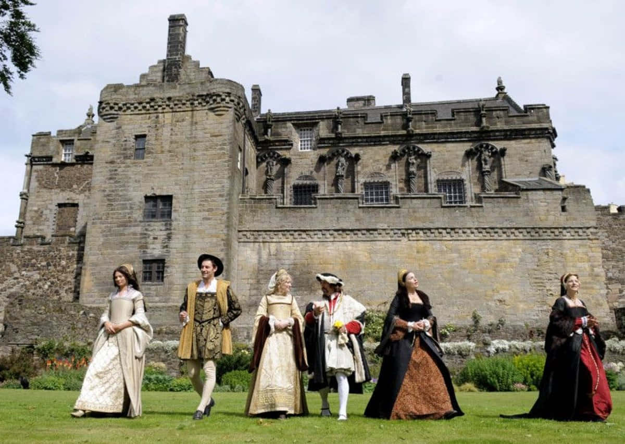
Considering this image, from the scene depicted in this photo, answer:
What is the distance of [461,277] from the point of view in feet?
82.5

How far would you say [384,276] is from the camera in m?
25.3

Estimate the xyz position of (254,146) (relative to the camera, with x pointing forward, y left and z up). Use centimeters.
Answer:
(3228, 318, 415)

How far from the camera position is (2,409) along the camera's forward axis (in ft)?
31.1

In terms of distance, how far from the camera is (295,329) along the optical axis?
902cm

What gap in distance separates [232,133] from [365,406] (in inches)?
706

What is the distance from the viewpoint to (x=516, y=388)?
645 inches

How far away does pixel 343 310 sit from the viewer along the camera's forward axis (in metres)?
9.41

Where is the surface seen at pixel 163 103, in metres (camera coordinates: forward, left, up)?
(27.03, 6.83, 5.43)

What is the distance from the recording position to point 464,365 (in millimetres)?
20188

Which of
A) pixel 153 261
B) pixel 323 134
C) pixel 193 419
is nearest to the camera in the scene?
pixel 193 419

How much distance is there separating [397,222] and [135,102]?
43.2 feet

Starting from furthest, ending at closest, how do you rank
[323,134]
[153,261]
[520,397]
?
[323,134] > [153,261] > [520,397]

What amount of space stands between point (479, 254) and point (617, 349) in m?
6.74

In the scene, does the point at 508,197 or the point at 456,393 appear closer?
the point at 456,393

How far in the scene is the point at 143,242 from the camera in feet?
82.7

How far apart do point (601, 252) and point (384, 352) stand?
72.6 ft

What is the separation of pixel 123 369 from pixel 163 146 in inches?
750

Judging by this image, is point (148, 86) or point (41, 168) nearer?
point (148, 86)

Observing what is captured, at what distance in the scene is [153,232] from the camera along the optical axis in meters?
25.3

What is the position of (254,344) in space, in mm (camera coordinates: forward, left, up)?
(9047, 882, -1872)

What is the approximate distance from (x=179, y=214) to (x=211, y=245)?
205 cm

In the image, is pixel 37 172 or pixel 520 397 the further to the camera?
pixel 37 172
